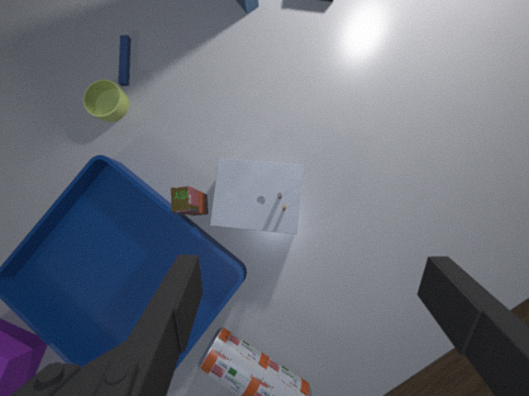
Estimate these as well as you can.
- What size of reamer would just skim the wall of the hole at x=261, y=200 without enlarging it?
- Roughly 1.1cm
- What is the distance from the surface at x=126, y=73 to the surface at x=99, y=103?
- Roughly 6.2cm
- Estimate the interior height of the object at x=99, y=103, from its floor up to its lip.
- Roughly 2.1cm
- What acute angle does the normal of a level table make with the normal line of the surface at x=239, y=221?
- Roughly 0°
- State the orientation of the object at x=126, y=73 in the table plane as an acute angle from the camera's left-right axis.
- Roughly 88°
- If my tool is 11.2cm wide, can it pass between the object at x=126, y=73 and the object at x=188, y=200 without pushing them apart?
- Yes
